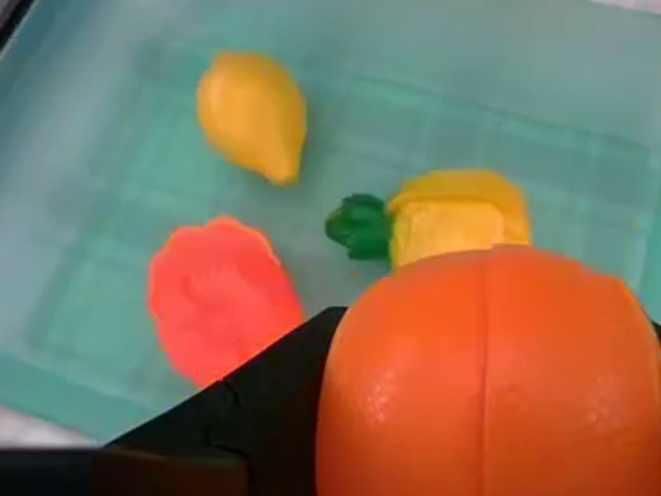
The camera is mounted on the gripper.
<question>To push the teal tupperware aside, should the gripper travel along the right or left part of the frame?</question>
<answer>Right</answer>
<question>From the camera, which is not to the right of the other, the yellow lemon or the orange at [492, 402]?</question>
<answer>The yellow lemon</answer>
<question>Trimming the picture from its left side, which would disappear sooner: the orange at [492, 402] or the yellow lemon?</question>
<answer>The yellow lemon</answer>
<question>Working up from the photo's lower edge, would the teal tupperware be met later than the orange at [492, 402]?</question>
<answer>Yes</answer>
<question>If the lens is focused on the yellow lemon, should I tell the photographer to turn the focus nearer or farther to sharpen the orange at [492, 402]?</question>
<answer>Nearer</answer>
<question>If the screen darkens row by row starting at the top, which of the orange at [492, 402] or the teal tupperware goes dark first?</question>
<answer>The teal tupperware</answer>
